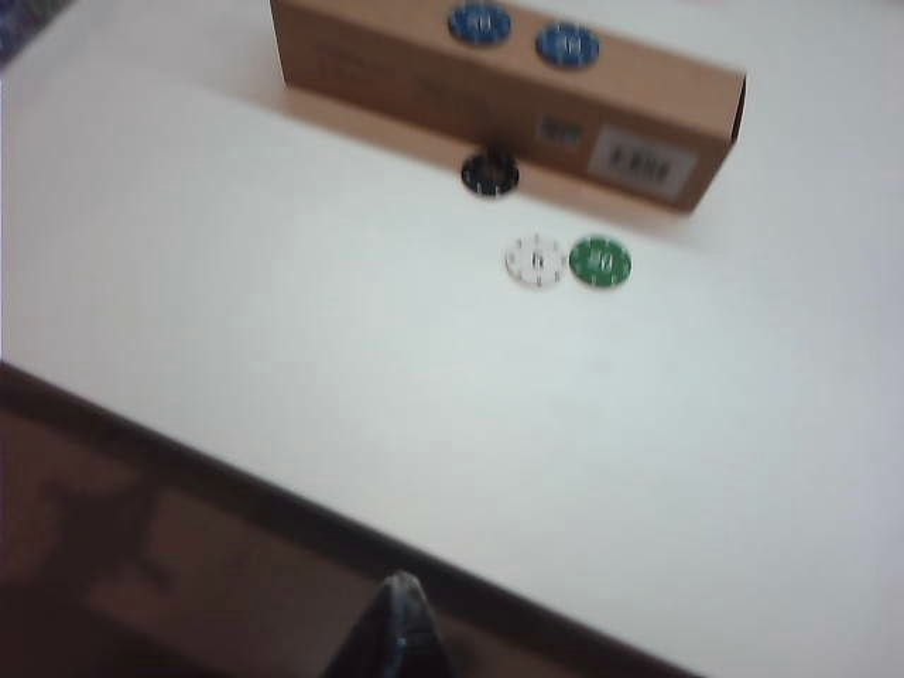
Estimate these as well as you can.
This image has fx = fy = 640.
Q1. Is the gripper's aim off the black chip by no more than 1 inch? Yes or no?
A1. no

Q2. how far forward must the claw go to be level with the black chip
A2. Along where the gripper points, the separation between its tips and the black chip is 14.1 inches.

